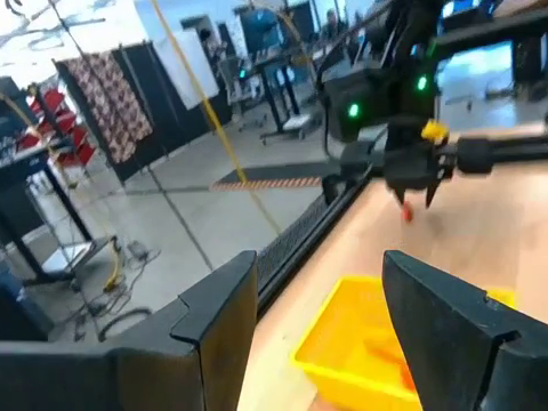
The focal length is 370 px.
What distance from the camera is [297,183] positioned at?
3123mm

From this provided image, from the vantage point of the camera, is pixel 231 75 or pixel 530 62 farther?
pixel 231 75

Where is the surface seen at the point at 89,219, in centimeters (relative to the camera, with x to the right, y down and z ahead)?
(-181.0, 14.2, 369.4)

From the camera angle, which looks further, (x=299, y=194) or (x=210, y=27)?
(x=210, y=27)

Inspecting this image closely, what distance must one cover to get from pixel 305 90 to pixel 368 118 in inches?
180.39

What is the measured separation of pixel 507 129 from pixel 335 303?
21.45 inches

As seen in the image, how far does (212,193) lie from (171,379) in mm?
3587

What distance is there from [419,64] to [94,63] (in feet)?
16.808

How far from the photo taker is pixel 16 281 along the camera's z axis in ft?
6.911

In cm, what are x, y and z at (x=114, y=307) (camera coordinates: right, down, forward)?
(-97.4, 62.7, 229.1)

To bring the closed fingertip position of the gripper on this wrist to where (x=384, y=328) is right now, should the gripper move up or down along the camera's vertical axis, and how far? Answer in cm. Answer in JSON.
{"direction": "down", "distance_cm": 9.8}

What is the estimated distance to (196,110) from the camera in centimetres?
564.7

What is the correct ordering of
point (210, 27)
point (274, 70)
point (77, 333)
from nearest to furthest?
point (77, 333) → point (274, 70) → point (210, 27)

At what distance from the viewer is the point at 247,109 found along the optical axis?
546.6cm

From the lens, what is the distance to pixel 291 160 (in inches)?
146.10

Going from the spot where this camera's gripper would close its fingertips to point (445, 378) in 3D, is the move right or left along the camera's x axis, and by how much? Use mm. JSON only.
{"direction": "right", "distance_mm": 20}

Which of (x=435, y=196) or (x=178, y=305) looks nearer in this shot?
(x=178, y=305)

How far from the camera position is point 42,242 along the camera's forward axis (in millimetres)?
3301

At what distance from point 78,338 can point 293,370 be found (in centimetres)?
215.9

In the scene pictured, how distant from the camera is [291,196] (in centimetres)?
291.0

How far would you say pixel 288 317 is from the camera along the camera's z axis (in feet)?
1.381

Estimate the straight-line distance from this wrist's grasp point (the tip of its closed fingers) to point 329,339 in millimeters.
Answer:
242

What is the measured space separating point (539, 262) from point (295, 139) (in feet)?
13.400

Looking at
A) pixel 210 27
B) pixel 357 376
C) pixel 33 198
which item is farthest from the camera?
pixel 210 27

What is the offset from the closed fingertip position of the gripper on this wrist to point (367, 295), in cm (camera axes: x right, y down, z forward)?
(7.5, 6.6, 24.1)

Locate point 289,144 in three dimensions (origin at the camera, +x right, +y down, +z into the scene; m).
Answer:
(0.181, -0.700, 4.259)

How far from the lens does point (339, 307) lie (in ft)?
1.137
